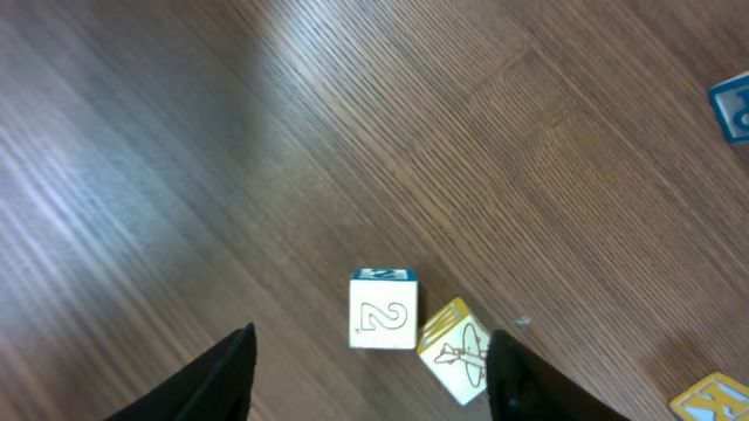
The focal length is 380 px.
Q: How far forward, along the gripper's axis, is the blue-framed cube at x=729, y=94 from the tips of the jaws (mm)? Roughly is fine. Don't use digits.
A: one hundred twelve millimetres
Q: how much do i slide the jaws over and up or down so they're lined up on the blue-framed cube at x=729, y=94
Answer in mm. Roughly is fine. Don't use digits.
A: right by one hundred sixty-seven millimetres, up by forty-seven millimetres
